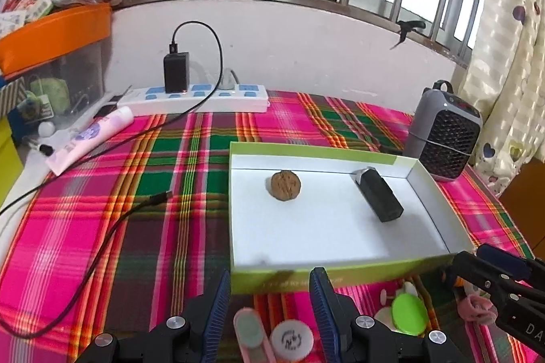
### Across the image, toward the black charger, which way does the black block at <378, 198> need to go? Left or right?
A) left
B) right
A

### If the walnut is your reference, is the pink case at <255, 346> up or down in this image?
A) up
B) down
B

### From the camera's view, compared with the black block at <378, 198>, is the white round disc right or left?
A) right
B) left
B

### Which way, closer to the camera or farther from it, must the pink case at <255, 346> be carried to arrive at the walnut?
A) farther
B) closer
A

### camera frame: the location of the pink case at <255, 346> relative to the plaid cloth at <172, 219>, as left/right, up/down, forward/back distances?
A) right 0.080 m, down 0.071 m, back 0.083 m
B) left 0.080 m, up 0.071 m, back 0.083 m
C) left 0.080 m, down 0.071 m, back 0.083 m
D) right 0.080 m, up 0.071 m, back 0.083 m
A

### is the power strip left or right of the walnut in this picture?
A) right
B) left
B

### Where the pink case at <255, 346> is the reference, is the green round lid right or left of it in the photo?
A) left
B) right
B

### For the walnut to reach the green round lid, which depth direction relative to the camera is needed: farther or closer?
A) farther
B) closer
B

